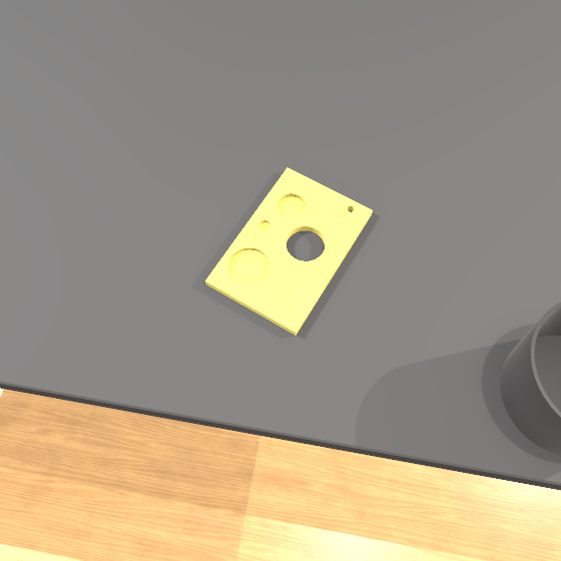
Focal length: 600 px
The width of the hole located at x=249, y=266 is 0.044 m.
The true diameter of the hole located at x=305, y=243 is 0.043 m.
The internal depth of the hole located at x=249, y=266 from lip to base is 0.005 m.
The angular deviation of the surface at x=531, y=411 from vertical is 3 degrees.
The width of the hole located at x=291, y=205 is 0.032 m.
